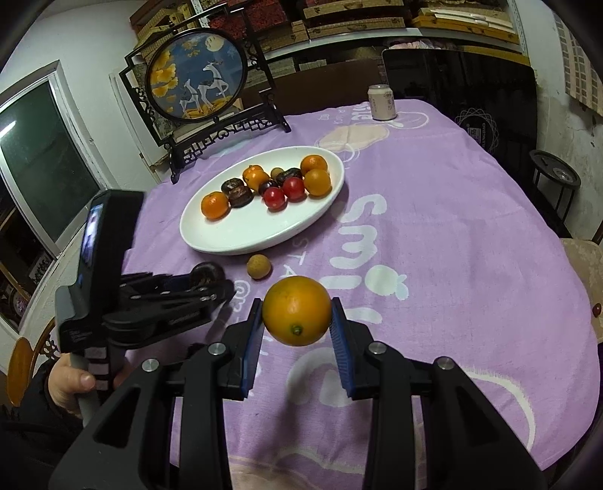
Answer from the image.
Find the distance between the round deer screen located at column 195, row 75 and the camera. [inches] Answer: 18.9 in
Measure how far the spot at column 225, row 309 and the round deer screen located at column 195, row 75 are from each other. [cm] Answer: 64.3 cm
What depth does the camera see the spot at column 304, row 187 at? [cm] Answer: 30.6 cm
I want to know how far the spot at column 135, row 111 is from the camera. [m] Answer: 1.089 m
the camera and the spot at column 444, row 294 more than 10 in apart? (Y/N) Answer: N
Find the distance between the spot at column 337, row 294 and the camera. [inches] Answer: 8.0 in
